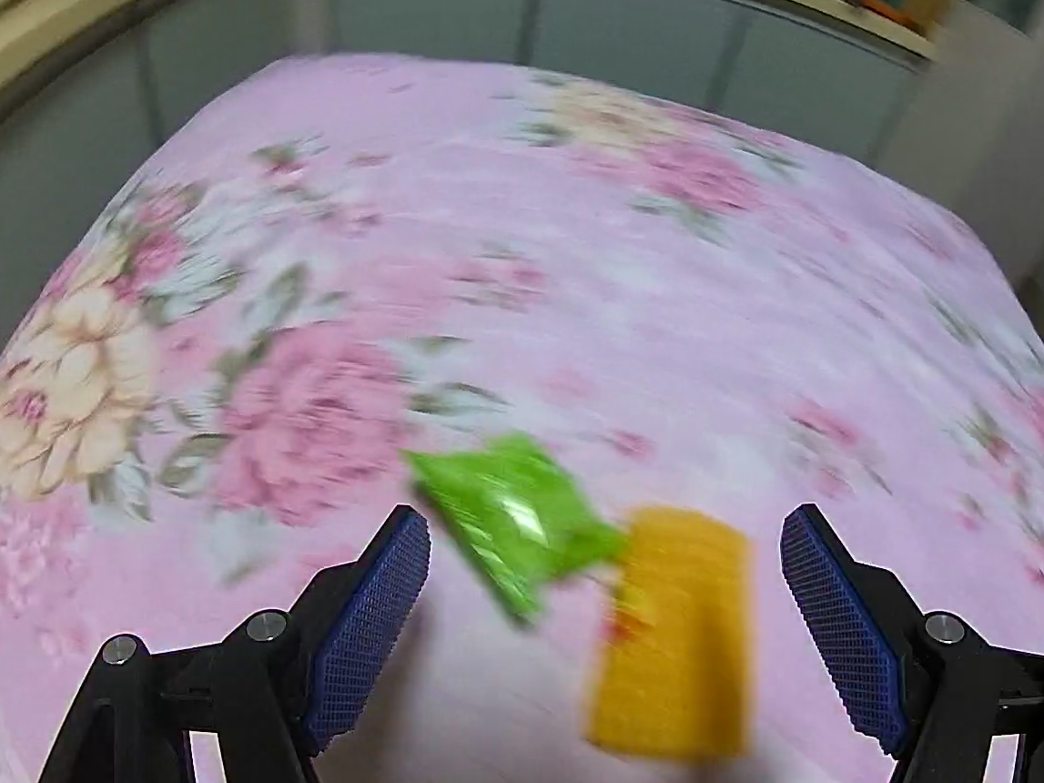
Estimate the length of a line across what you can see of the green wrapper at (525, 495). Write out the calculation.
Actual size ≈ 4.0 cm
Edge pixels: (458, 546), (562, 468)
Size in the image = √((562 - 458)² + (546 - 468)²) = 130 px
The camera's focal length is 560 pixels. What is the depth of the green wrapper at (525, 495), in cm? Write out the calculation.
Distance from the camera = focal length · actual size / size in the image = 560 · 4.0 / 130 = 17.2 cm
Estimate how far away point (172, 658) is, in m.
0.06
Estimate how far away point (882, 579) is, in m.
0.08
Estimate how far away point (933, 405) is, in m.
0.26
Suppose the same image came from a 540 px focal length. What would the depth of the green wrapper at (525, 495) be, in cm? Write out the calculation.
Distance from the camera = focal length · actual size / size in the image = 540 · 4.0 / 130 = 16.6 cm
